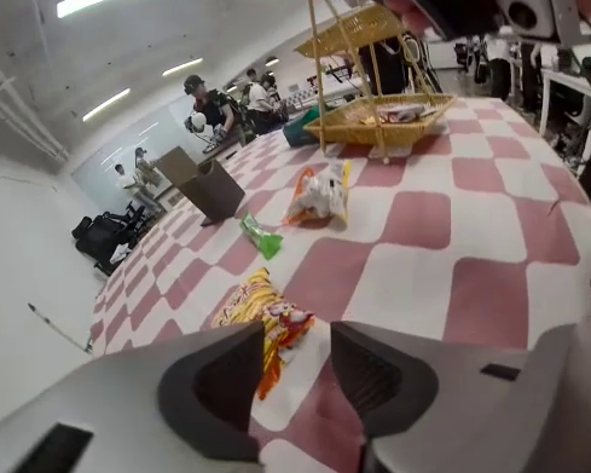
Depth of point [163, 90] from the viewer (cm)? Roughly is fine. 337 cm
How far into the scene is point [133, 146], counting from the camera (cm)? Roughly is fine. 336 cm
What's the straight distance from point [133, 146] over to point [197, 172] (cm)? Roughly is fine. 534 cm
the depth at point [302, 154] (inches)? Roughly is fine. 16 in
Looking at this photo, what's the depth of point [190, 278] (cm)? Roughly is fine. 25 cm
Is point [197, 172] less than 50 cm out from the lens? Yep
